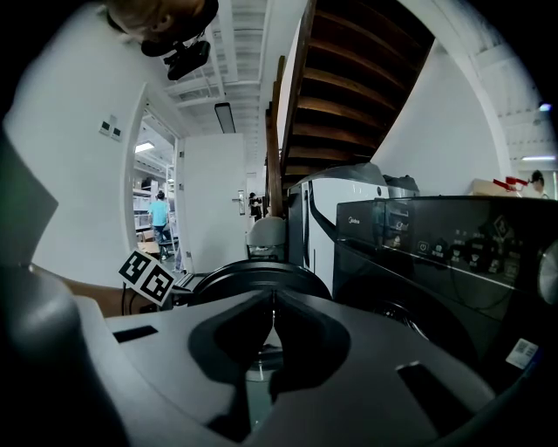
Operator: Work out how far the surface at x=231, y=221 is from the camera's viewpoint. In millimeters, please. Leave out the unit.
Robot: 1723
Operator: Work out how far the surface at x=244, y=179 is from the camera's viewpoint. In millimeters, please. Leave out the unit.
Robot: 1693
Operator: I'd like to know the distance between the surface at x=343, y=230 and the surface at x=231, y=221. In millimeters, please. Leave out the unit.
Robot: 1574
Operator: How much distance separates the camera from the surface at x=343, y=230 in millimeters? Leave out the unit.
Robot: 368
Operator: Say how far the surface at x=321, y=270 is from the surface at x=244, y=179. In millimeters, please. Leave out the unit.
Robot: 1487
Operator: Please give distance of the surface at x=379, y=235 from the surface at x=391, y=206. In millimeters, please. Leave out the unit.
Robot: 63
